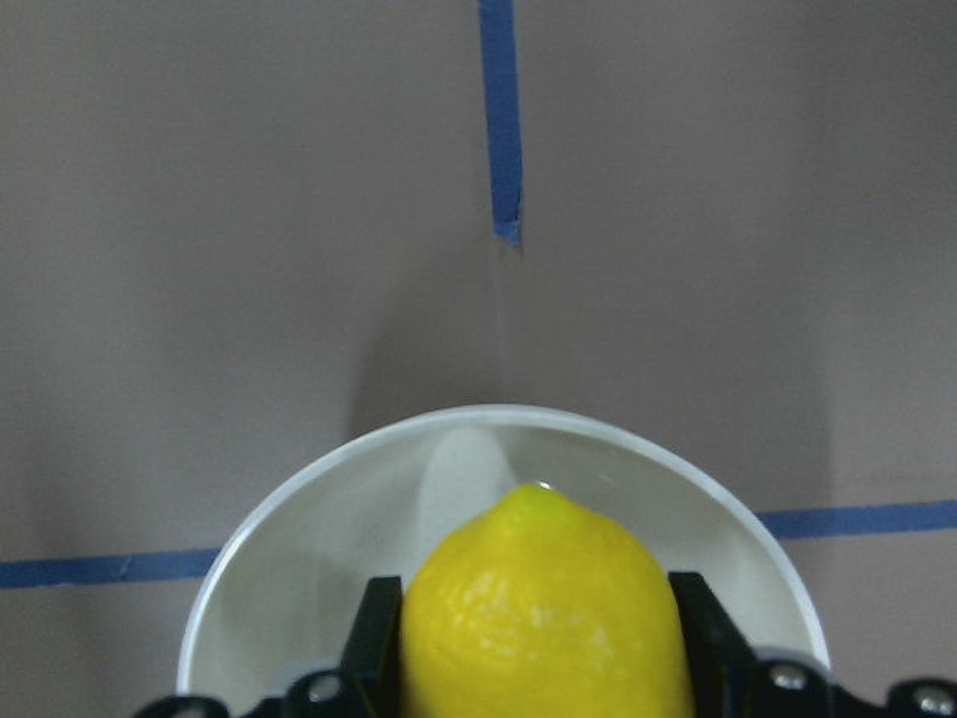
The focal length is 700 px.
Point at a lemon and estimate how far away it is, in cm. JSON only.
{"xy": [540, 614], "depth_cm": 12.6}
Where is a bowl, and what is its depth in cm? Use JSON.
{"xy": [364, 515], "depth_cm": 20.3}
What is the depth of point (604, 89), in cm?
20.0
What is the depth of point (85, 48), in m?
0.203
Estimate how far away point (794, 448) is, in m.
0.217
